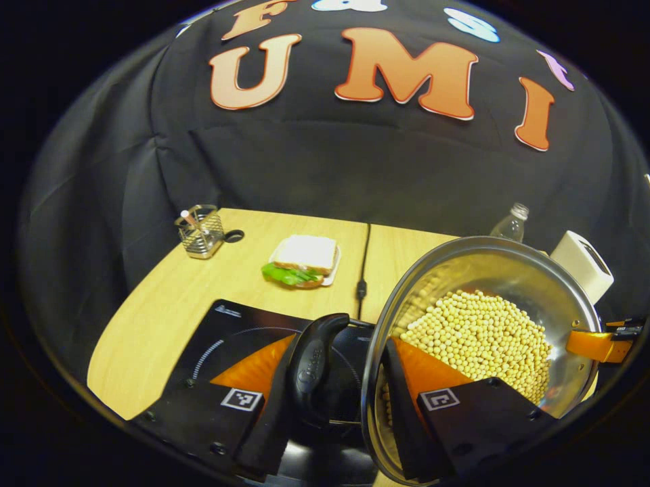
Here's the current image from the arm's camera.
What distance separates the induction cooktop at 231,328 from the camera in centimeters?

~24.9 cm

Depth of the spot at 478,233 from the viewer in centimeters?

~56.5 cm

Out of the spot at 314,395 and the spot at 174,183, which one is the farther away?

The spot at 174,183

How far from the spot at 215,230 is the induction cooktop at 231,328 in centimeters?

~29.1 cm

